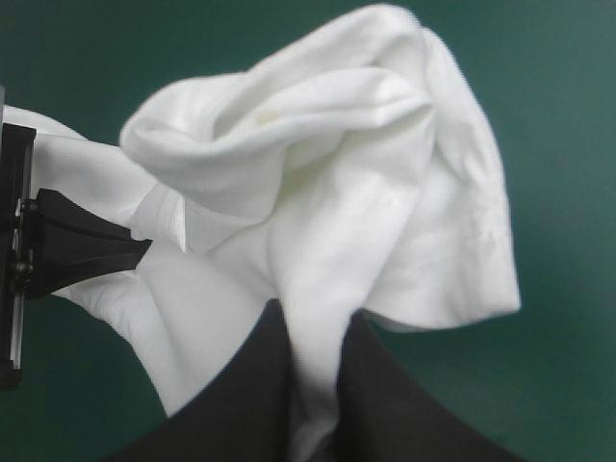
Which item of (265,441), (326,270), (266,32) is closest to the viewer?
(265,441)

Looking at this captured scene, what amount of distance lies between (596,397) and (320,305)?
0.175 meters

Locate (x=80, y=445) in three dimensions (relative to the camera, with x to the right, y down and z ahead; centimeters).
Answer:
(-16.2, 16.9, 34.3)

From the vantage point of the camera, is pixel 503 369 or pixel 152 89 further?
pixel 152 89

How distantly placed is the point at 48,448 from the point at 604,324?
14.89 inches

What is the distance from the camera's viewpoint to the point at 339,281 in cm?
11.4

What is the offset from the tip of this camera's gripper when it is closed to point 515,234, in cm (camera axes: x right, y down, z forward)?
(9.9, -2.0, 10.9)

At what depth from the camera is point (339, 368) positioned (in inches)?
3.71

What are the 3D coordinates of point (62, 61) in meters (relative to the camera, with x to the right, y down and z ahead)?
(-0.200, -0.121, 0.393)

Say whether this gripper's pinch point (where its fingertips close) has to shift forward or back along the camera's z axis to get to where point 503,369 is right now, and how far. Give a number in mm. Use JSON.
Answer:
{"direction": "forward", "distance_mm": 107}

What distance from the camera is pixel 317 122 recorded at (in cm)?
11.9

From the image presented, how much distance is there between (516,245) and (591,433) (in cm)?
8.7

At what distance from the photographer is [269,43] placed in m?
0.304

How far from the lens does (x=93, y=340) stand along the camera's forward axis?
345mm

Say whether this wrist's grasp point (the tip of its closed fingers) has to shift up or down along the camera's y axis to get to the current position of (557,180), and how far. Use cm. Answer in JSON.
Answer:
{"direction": "up", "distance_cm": 4.5}

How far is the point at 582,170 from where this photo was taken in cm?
22.1

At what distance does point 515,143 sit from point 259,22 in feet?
0.578

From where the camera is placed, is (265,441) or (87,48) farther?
(87,48)

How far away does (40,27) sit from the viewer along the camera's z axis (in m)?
0.410

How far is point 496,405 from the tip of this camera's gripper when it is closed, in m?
0.153

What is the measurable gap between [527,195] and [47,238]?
0.756 ft

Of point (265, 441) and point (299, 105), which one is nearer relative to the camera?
point (265, 441)

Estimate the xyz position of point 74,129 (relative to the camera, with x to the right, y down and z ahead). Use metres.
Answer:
(-0.183, -0.063, 0.378)

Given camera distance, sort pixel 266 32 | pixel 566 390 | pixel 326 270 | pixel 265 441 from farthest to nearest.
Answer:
pixel 266 32, pixel 566 390, pixel 326 270, pixel 265 441

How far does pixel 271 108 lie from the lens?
4.77 inches

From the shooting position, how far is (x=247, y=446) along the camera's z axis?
0.203 ft

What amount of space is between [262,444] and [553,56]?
0.233 meters
